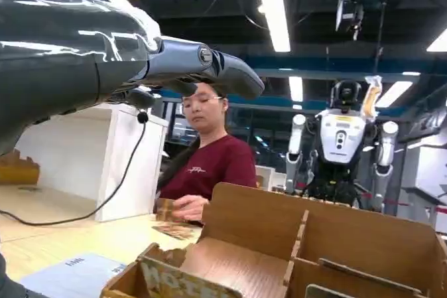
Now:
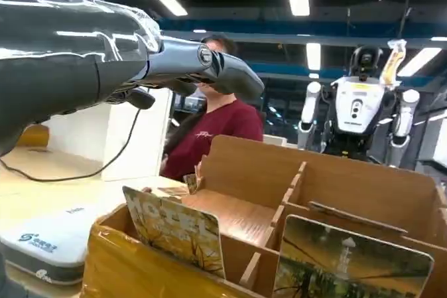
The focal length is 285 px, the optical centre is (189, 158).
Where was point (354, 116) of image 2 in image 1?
[339, 147]
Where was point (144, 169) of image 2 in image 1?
[138, 206]
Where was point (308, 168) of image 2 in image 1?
[310, 217]
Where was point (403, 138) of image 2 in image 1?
[387, 167]
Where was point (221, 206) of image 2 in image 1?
[226, 255]
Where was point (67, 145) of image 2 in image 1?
[58, 181]
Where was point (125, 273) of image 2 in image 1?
out of view
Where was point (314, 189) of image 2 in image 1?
[318, 237]
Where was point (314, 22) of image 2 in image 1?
[294, 57]
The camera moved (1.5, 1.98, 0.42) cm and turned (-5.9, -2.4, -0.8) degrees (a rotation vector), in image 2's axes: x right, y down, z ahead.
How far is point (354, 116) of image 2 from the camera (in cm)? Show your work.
Same point in image 1: (339, 147)
Lens distortion: small
With the camera's turn undone = (339, 147) rotated by (5.9, 2.4, 0.8) degrees = (356, 119)
Shift in y = 119 - 116 = 3 px, too small to triangulate
Estimated depth ≈ 174.5 cm
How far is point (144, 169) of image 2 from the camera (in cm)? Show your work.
Same point in image 1: (138, 206)
Lens distortion: small
With the camera's turn undone = (138, 206) rotated by (5.9, 2.4, 0.8) degrees = (150, 175)
Shift in x = 150 - 144 = 6 px, too small to triangulate
Estimated depth ≈ 69.2 cm
